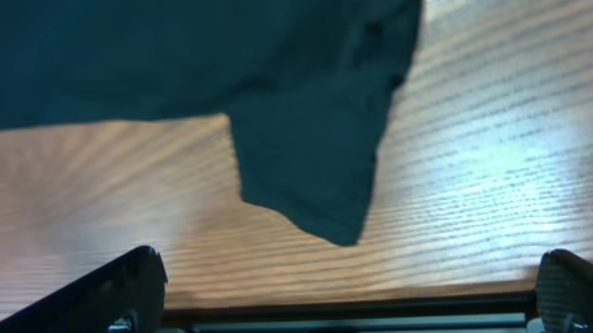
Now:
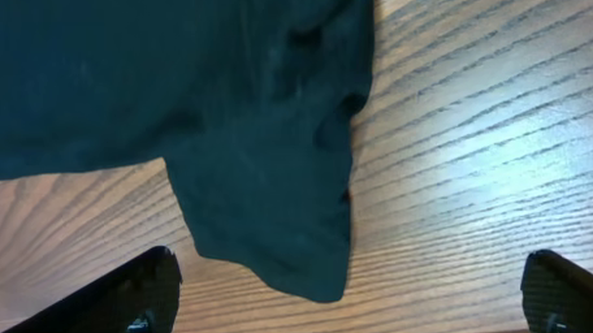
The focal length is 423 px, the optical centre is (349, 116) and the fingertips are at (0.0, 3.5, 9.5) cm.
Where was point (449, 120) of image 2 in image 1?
[462, 104]
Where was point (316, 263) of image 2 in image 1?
[343, 212]
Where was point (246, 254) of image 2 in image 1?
[283, 202]
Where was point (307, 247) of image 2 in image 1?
[337, 197]
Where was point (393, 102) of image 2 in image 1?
[422, 86]
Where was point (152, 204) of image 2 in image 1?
[206, 157]
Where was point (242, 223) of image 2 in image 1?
[286, 174]
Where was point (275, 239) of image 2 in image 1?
[311, 190]
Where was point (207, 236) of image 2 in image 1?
[253, 184]
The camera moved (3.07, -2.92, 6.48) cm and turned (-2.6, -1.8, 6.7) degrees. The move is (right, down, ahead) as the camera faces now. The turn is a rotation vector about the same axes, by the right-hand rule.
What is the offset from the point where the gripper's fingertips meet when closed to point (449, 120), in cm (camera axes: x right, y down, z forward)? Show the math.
Same point in image 1: (462, 104)
Lens distortion: small
Without the rotation = (462, 104) rotated by (2.6, 1.8, -6.7) degrees = (473, 71)
Parallax in y = 71 - 120 = -49 px
Pixels from centre = 71 - 116 = -45 px
Depth = (focal length * move down - pixels from centre * move ahead) / parallax = (423 * (-2.92) - (-45) * 6.48) / (-49) = (-1235.16 - (-291.6)) / (-49) = -943.56 / (-49) = 19.3 cm
Right of the camera = (x - centre x) * depth / focal length = (449 - 349) * 19.3 / 423 = 4.6 cm
Down from the camera = (y - centre y) * depth / focal length = (120 - 116) * 19.3 / 423 = 0.2 cm
From the fingertips = (right, down, depth) - fingertips = (4.6, 0.2, 19.3) - (0.0, 3.5, 9.5) = (4.6, -3.3, 9.8) cm
Would the fingertips close on that exact spot? no
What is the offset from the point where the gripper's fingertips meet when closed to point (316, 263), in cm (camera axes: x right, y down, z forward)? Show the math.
Same point in image 1: (343, 212)
Lens distortion: small
Without the rotation = (343, 212) rotated by (2.6, 1.8, -6.7) degrees = (366, 191)
Parallax in y = 191 - 263 = -72 px
Pixels from centre = 191 - 116 = 75 px
Depth = (focal length * move down - pixels from centre * move ahead) / parallax = (423 * (-2.92) - 75 * 6.48) / (-72) = (-1235.16 - 486) / (-72) = -1721.16 / (-72) = 23.9 cm
Right of the camera = (x - centre x) * depth / focal length = (316 - 349) * 23.9 / 423 = -1.9 cm
Down from the camera = (y - centre y) * depth / focal length = (263 - 116) * 23.9 / 423 = 8.3 cm
From the fingertips = (right, down, depth) - fingertips = (-1.9, 8.3, 23.9) - (0.0, 3.5, 9.5) = (-1.9, 4.8, 14.4) cm
Would the fingertips close on that exact spot? no
